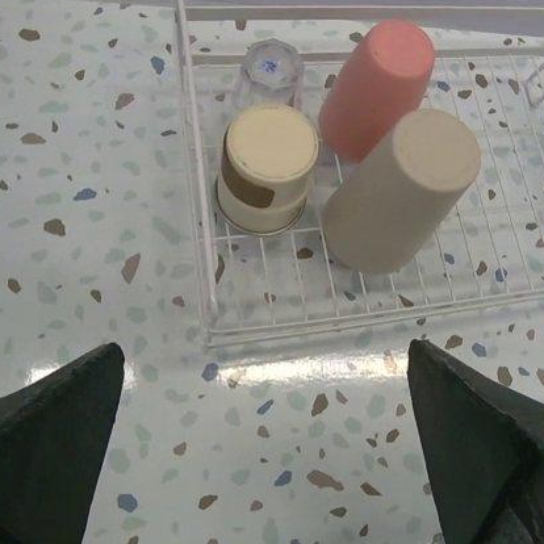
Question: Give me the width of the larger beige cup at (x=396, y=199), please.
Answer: About 6.5 cm, judging by the image.

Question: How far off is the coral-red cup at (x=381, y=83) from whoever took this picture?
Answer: Maybe 37.1 cm.

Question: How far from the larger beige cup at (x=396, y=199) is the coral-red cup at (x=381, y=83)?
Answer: I get 9.8 cm.

